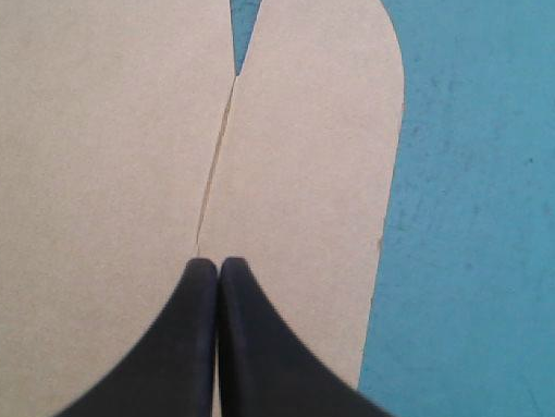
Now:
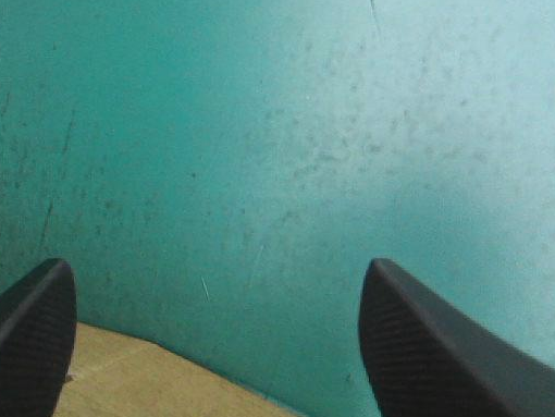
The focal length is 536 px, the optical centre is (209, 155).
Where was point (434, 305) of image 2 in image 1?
on the gripper
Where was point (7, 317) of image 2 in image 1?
on the gripper
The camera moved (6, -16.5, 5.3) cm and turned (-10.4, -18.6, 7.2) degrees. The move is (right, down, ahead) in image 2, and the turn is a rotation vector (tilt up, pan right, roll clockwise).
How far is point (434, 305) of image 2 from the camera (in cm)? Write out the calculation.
In image 1: it moves with the camera, so can't triangulate
Depth by eye ≈ 9.6 cm
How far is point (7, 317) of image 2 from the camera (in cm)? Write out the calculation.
In image 1: it moves with the camera, so can't triangulate
Depth by eye ≈ 9.2 cm
